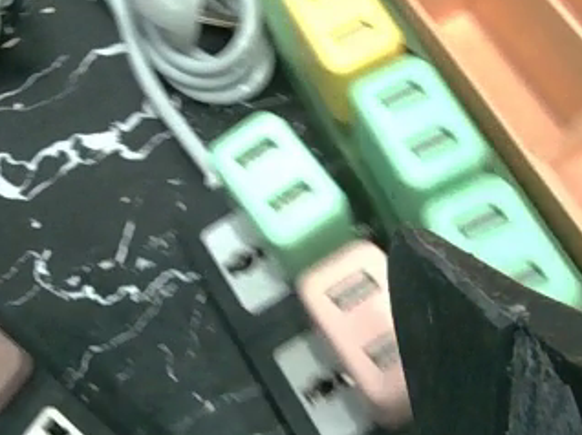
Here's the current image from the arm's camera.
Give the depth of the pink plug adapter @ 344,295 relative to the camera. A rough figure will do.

Close to 21 cm.

